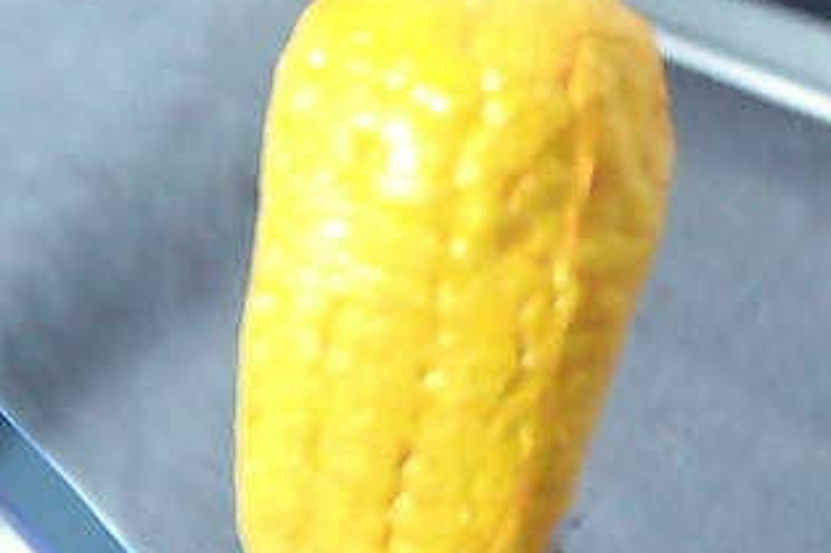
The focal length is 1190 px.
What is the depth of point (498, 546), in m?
0.12
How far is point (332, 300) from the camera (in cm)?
10.7
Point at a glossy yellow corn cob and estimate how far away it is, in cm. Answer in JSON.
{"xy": [448, 313], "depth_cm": 10.5}
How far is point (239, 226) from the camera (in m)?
0.52
